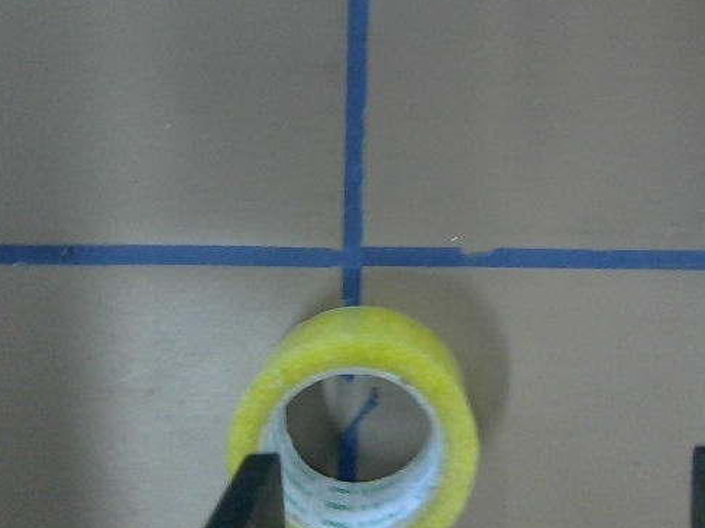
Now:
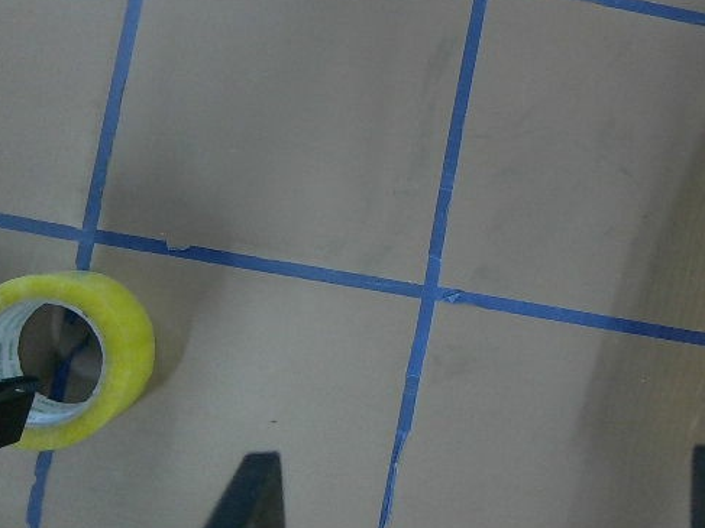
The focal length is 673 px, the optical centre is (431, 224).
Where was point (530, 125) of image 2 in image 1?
out of view
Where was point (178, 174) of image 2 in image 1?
[463, 150]
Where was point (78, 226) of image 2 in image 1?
[336, 246]
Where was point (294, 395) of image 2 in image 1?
[662, 425]
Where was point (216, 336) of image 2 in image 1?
[547, 364]
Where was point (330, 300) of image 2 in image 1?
[698, 293]
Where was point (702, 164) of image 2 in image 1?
out of view
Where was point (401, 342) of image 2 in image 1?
out of view
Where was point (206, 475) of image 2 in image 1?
out of view
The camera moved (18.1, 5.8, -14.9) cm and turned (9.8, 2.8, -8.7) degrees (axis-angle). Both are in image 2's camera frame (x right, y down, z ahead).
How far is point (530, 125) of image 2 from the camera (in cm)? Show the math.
In image 1: out of view, so can't triangulate
Depth ≈ 49.7 cm
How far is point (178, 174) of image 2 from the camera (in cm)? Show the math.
In image 1: (463, 150)
Lens distortion: small
Corrected for the turn = (463, 150) rotated by (-9.8, -2.8, 8.7) degrees = (432, 268)
Disparity in x = 432 − 178 = 254 px
Pixels from centre = 432 − 431 = 1 px
Depth = (focal length × move right − pixels from centre × move ahead) / disparity = (673 × 18.1 − 1 × (-14.9)) / 254 = (12181.3 − (-14.9)) / 254 = 12196.2 / 254 = 48.0 cm
